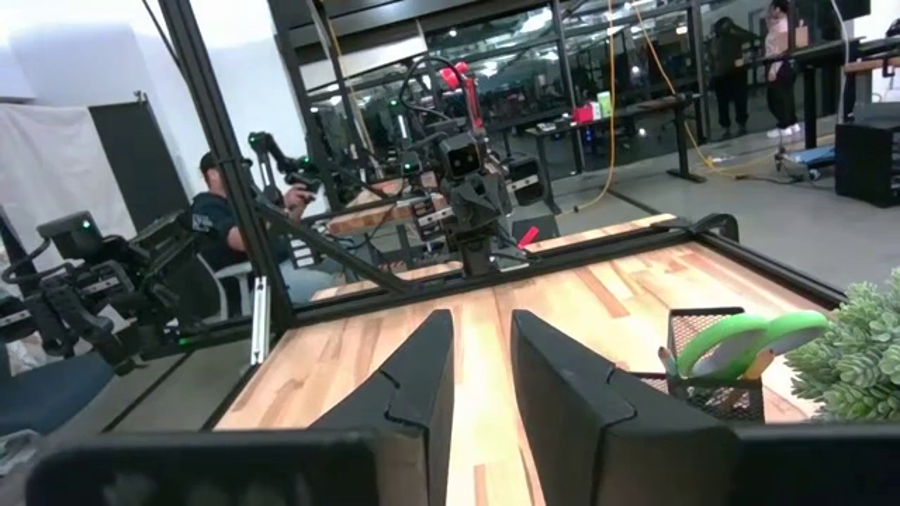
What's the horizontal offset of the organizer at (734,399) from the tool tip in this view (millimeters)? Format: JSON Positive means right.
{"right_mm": 167}
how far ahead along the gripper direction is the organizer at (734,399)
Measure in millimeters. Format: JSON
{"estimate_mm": 137}
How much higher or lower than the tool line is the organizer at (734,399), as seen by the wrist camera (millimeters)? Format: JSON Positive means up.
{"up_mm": -129}
